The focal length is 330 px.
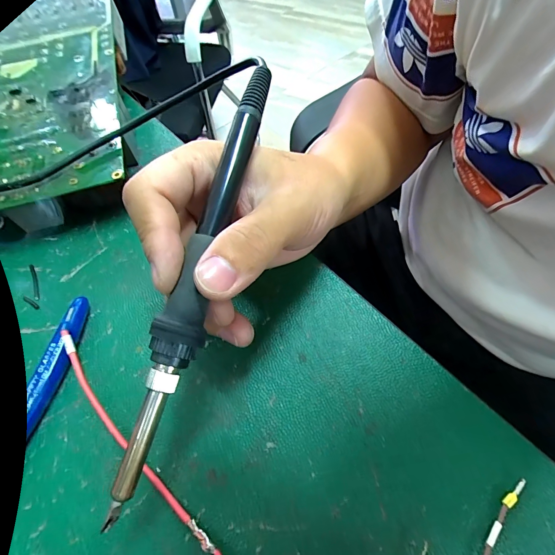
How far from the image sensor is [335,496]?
6.00 inches

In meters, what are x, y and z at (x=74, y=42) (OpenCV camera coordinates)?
(-0.195, -0.225, 0.318)

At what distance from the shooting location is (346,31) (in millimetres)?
1960

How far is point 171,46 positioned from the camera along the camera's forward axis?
47.01 inches

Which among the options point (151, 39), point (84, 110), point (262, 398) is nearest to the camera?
point (262, 398)

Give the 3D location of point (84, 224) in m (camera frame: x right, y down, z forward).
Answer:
(-0.144, -0.040, 0.246)

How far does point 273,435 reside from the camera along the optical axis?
0.167m

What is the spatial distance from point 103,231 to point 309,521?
8.71 inches

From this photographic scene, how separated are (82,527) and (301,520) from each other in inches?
3.97

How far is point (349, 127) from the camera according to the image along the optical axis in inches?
10.23

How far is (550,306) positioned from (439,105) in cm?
17.8

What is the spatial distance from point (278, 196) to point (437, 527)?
16.1 centimetres

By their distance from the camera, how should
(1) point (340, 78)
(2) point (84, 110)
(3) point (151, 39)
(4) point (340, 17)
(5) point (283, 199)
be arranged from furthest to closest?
(4) point (340, 17), (1) point (340, 78), (3) point (151, 39), (2) point (84, 110), (5) point (283, 199)

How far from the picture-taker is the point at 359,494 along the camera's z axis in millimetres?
152

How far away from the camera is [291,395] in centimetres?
17.7

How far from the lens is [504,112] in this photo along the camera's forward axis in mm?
201

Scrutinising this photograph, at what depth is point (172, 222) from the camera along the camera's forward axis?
136 millimetres

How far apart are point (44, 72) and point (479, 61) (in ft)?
1.138

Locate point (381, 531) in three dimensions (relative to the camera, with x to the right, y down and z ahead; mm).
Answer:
(45, 111, 145)

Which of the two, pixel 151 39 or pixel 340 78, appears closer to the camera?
pixel 151 39

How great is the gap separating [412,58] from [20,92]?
0.320 metres

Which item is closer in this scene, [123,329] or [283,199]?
[283,199]
